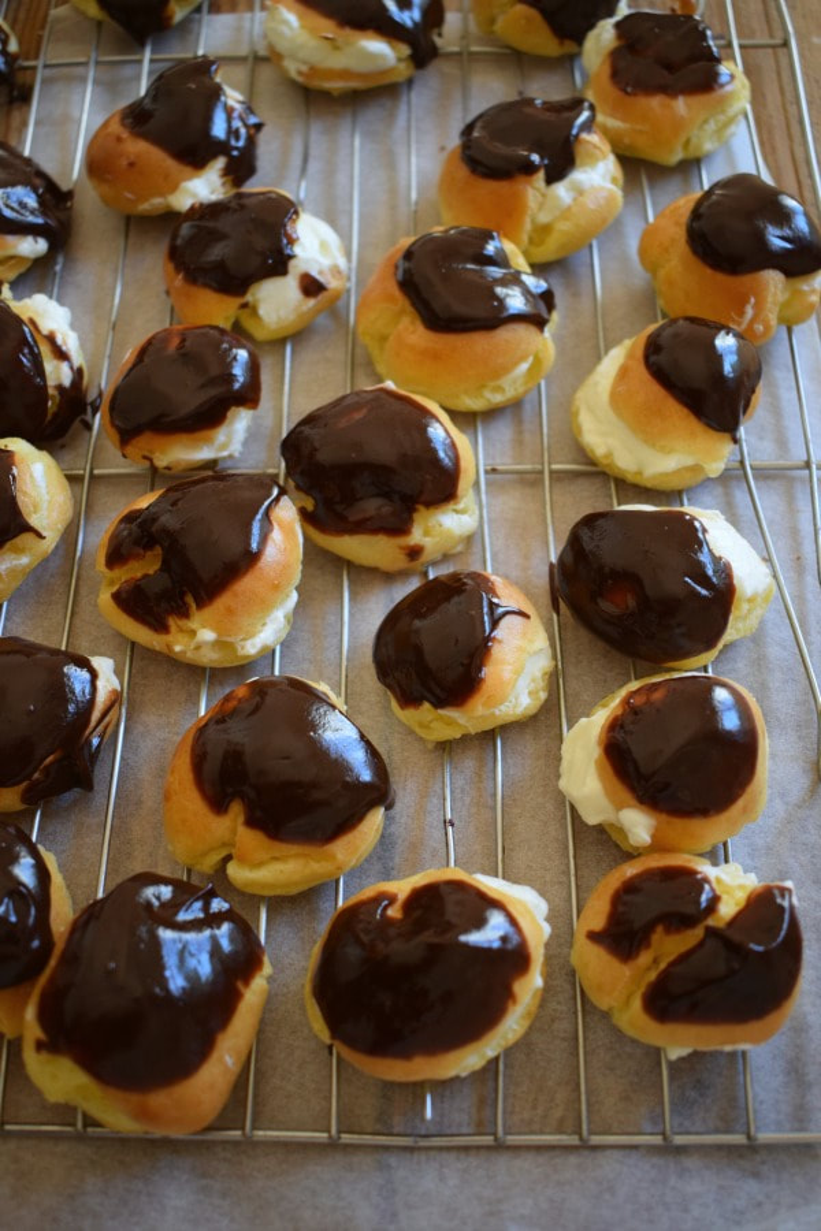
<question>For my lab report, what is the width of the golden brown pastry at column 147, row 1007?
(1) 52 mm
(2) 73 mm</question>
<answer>(1)</answer>
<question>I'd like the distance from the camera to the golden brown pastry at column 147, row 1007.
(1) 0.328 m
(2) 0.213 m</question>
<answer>(1)</answer>
